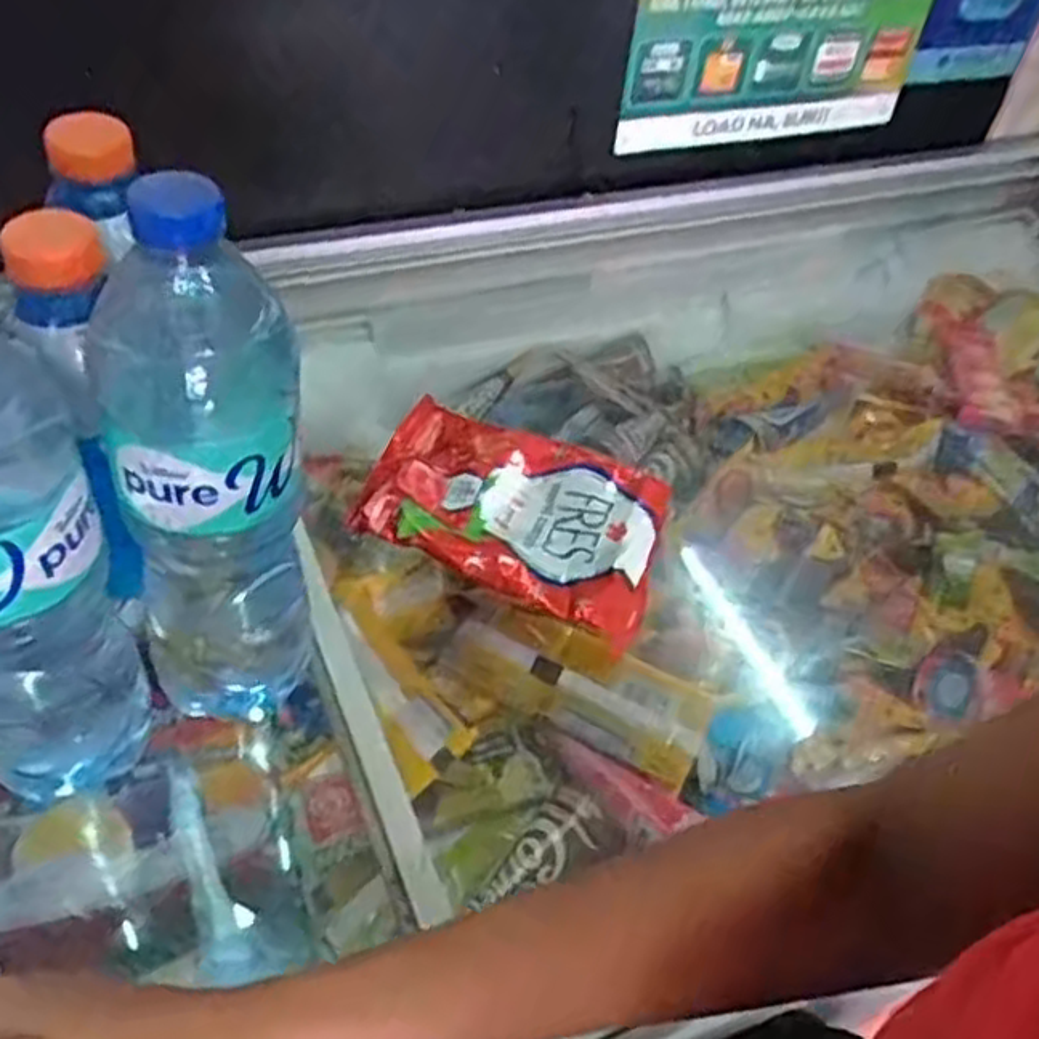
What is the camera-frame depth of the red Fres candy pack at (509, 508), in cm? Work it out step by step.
Edge pixels: (373, 464), (648, 597)
Physical size parallel to the image plane ≈ 19.3 cm
Size in pixels = √((648 - 373)² + (597 - 464)²) = 305 px
Focal length ≈ 1010 px
Distance from the camera = focal length · physical size / size in pixels = 1010 · 19.3 / 305 = 63.9 cm
